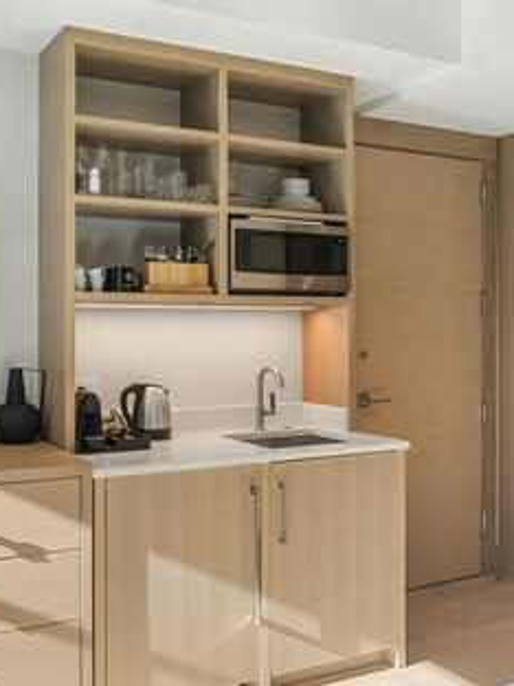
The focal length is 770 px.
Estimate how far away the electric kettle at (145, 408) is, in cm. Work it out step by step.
Opposite edges: (151, 382), (151, 440)
True size ≈ 22.1 cm
Size in pixels = 440 − 382 = 58 px
Depth = focal length × true size / size in pixels = 770 × 22.1 / 58 = 293.4 cm
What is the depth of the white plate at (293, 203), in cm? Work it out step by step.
Opposite edges: (271, 201), (322, 205)
True size ≈ 21.2 cm
Size in pixels = √((322 − 271)² + (205 − 201)²) = 51 px
Depth = focal length × true size / size in pixels = 770 × 21.2 / 51 = 320.1 cm
